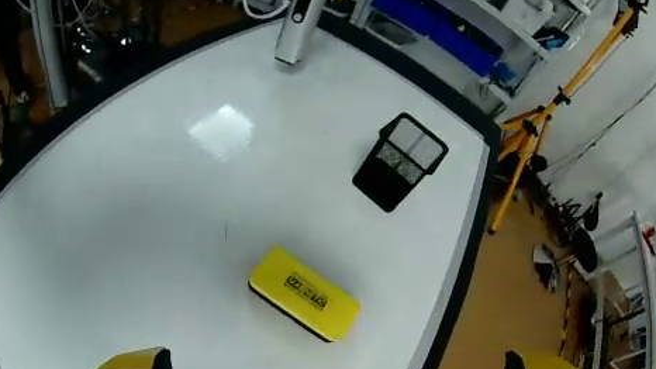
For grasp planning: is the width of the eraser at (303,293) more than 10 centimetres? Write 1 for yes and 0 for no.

0

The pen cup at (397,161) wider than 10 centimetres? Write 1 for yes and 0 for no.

0

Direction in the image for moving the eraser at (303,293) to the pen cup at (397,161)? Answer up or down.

up

